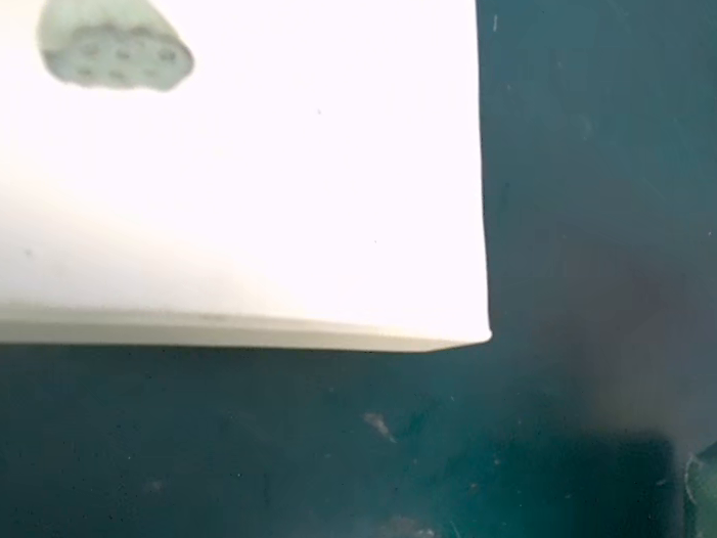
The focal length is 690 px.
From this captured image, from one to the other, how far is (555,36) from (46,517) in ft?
0.472

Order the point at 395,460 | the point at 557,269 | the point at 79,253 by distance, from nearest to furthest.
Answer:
the point at 79,253 → the point at 395,460 → the point at 557,269

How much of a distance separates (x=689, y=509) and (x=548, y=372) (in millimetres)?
51

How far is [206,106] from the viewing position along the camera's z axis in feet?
0.344

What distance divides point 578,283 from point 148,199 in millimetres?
107

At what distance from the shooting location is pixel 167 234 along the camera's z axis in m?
0.101

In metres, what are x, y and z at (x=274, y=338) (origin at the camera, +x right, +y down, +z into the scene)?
(-0.011, 0.010, 0.111)

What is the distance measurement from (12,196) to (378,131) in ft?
0.156

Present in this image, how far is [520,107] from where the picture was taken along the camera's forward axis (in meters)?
0.169

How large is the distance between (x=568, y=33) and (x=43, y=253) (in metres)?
0.133

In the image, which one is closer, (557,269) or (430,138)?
(430,138)

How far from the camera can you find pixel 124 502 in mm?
126

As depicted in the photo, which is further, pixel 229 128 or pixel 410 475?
pixel 410 475

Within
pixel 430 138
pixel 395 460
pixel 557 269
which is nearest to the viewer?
pixel 430 138

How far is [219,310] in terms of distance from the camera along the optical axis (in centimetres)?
10.2

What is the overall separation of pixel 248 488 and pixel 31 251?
0.058 m

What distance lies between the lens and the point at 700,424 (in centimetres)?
18.4

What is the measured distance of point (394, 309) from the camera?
0.367 feet

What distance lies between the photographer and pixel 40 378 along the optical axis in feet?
0.410

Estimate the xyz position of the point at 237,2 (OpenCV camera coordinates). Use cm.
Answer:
(-1.4, -3.2, 10.9)

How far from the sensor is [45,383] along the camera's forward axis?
125 mm

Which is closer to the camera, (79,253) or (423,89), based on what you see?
(79,253)

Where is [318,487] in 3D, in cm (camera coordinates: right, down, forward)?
(-0.7, 4.1, 13.9)
